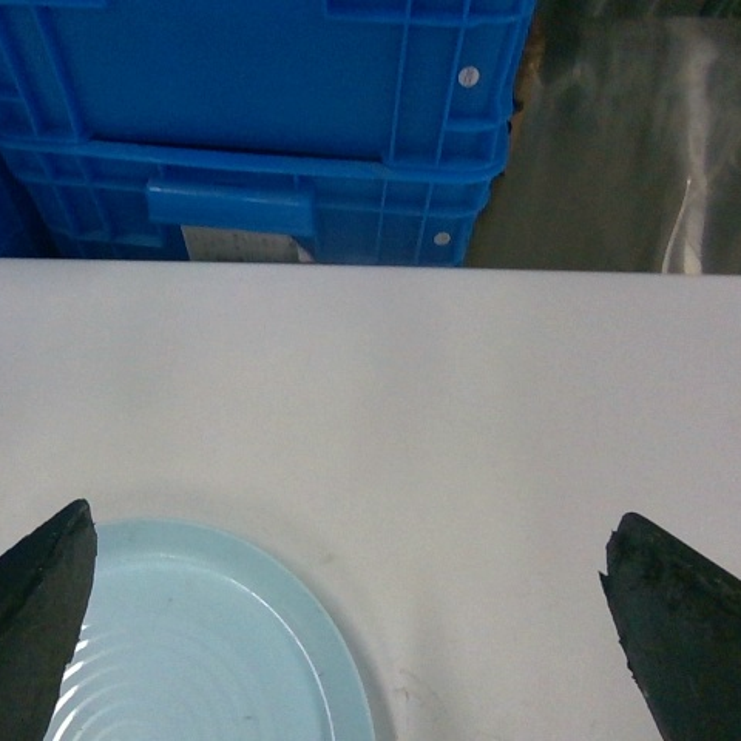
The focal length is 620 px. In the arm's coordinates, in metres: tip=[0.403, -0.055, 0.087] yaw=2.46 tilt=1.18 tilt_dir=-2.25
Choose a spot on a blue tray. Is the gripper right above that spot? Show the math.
Blue tray: pixel (209, 639)
Where the gripper would land: (325, 714)
Offset right in the picture ≈ -0.047 m
Offset up in the picture ≈ 0.028 m
Picture right, in the arm's axes = (cos(yaw), sin(yaw)) = (cos(2.46), sin(2.46)) = (-0.777, 0.630)
Picture up, in the arm's axes = (-sin(yaw), cos(yaw)) = (-0.630, -0.777)
Move = offset right × picture right + offset up × picture up = -0.047 × (-0.777, 0.630) + 0.028 × (-0.630, -0.777) = (0.019, -0.051) m
New position = tip + move = (0.403, -0.055) + (0.019, -0.051) = (0.422, -0.106) m
Distance to move = √(0.019² + (-0.051)²) = 0.054 m
Lined up (within 0.02 m)? 0.054 ≥ 0.02, so no
